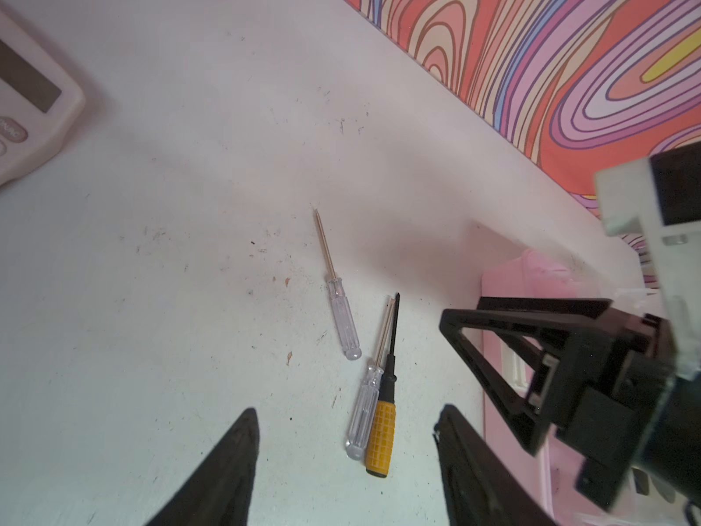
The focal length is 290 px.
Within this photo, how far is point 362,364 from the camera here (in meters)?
0.292

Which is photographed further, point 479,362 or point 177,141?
point 177,141

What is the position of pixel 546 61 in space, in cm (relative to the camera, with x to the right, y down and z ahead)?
(32.0, -30.7, 47.9)

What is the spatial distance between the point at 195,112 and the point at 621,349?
349 mm

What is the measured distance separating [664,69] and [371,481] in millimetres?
684

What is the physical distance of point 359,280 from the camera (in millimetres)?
317

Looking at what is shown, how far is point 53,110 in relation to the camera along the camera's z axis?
7.61 inches

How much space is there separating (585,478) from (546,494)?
19.3 centimetres

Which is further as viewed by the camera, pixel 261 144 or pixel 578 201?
pixel 578 201

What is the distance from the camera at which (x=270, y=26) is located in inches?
13.79

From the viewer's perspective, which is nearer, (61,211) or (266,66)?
(61,211)

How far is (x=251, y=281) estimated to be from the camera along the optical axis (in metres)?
0.261

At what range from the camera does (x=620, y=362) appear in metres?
0.133

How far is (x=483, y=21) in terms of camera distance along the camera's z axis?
452 mm

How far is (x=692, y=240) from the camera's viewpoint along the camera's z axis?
0.126m

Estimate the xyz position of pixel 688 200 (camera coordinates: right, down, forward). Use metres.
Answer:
(0.142, -0.025, 0.125)

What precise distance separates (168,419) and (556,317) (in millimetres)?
254
